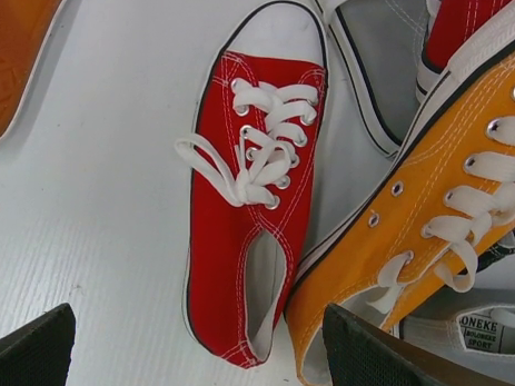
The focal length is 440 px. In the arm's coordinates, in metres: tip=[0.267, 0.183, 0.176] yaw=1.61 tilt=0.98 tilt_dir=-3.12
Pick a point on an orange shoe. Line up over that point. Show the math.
Orange shoe: pixel (474, 169)
Where the gripper would land: (192, 310)
Error right in the picture ~ 0.124 m
Error up in the picture ~ 0.061 m
Picture right, in the arm's axes = (cos(yaw), sin(yaw)) = (cos(1.61), sin(1.61)) = (-0.039, 0.999)
Picture up, in the arm's axes = (-sin(yaw), cos(yaw)) = (-0.999, -0.039)
Move = error right * picture right + error up * picture up = 0.124 * (-0.039, 0.999) + 0.061 * (-0.999, -0.039) = (-0.066, 0.121) m
New position = tip + move = (0.267, 0.183) + (-0.066, 0.121) = (0.201, 0.304) m
Length of the move = sqrt((-0.066)**2 + 0.121**2) = 0.138 m
Lined up already (within 0.02 m)? 0.138 >= 0.02, so no
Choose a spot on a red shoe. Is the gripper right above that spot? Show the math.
Red shoe: pixel (249, 152)
Where the gripper would land: (192, 310)
Error right in the picture ~ 0.038 m
Error up in the picture ~ 0.104 m
Picture right, in the arm's axes = (cos(yaw), sin(yaw)) = (cos(1.61), sin(1.61)) = (-0.039, 0.999)
Picture up, in the arm's axes = (-sin(yaw), cos(yaw)) = (-0.999, -0.039)
Move = error right * picture right + error up * picture up = 0.038 * (-0.039, 0.999) + 0.104 * (-0.999, -0.039) = (-0.105, 0.034) m
New position = tip + move = (0.267, 0.183) + (-0.105, 0.034) = (0.162, 0.217) m
Length of the move = sqrt((-0.105)**2 + 0.034**2) = 0.110 m
Lined up (within 0.02 m)? 0.110 >= 0.02, so no
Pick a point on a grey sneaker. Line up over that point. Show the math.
Grey sneaker: pixel (501, 333)
Where the gripper would land: (192, 310)
Error right in the picture ~ 0.215 m
Error up in the picture ~ -0.018 m
Picture right, in the arm's axes = (cos(yaw), sin(yaw)) = (cos(1.61), sin(1.61)) = (-0.039, 0.999)
Picture up, in the arm's axes = (-sin(yaw), cos(yaw)) = (-0.999, -0.039)
Move = error right * picture right + error up * picture up = 0.215 * (-0.039, 0.999) + (-0.018) * (-0.999, -0.039) = (0.010, 0.215) m
New position = tip + move = (0.267, 0.183) + (0.010, 0.215) = (0.277, 0.398) m
Length of the move = sqrt(0.010**2 + 0.215**2) = 0.215 m
Lined up already (within 0.02 m)? 0.215 >= 0.02, so no
